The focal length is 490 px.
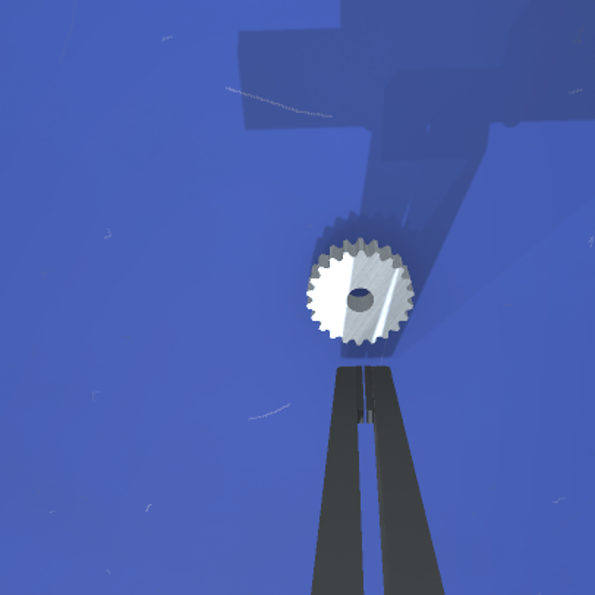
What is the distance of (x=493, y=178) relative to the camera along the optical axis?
0.13m

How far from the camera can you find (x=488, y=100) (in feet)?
0.40

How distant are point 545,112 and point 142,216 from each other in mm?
113

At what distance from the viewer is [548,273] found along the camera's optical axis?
5.56 inches

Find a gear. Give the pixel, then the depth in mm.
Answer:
[367,308], 143 mm

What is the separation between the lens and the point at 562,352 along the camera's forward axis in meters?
0.15

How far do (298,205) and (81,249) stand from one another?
0.07 m

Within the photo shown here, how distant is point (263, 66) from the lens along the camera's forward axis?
122mm

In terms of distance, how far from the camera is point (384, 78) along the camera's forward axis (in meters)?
0.12

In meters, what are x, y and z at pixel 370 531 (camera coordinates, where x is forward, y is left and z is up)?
(0.204, -0.032, -0.100)

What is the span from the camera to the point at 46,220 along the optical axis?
0.483ft

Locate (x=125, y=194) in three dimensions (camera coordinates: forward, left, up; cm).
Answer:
(14.1, 4.8, 2.9)

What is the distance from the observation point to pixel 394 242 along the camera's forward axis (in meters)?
0.14
